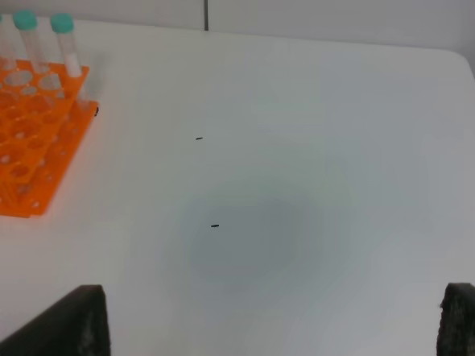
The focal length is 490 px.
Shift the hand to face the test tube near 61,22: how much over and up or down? 17.9 centimetres to the left, 4.3 centimetres up
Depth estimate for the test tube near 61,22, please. 47.3 centimetres
